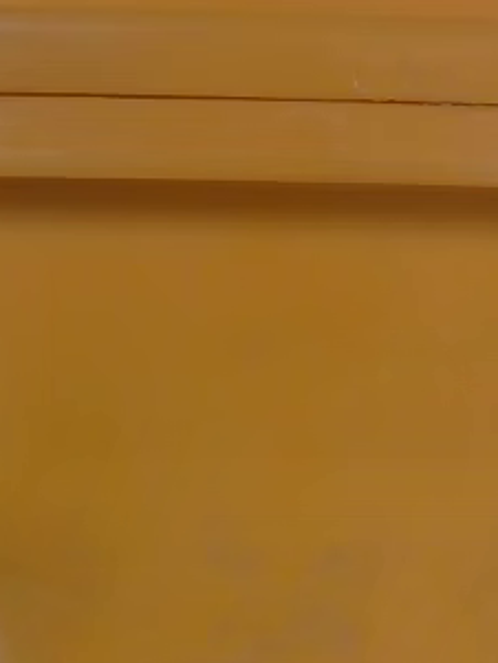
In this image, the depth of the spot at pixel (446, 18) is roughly 0.23 m.
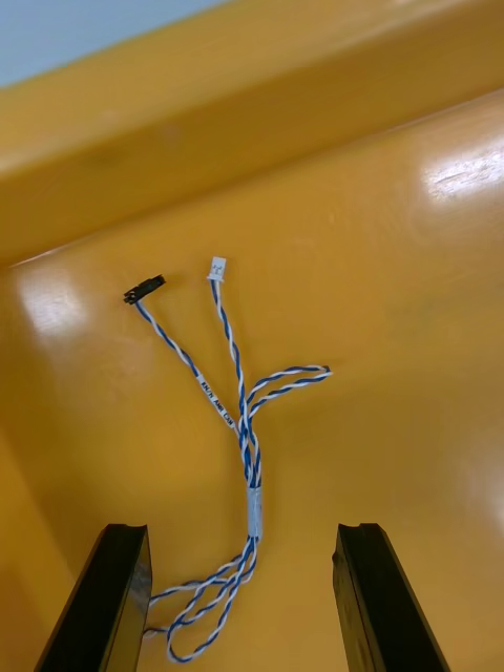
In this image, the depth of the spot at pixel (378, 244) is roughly 0.15 m.
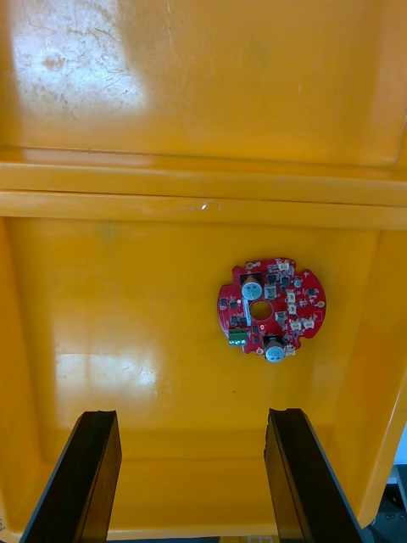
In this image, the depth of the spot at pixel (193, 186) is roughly 0.19 m.
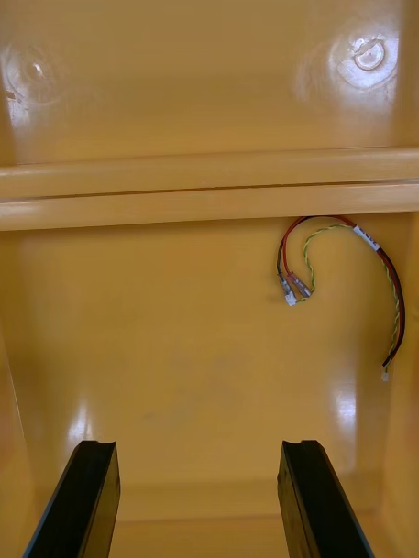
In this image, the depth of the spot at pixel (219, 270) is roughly 0.26 m.
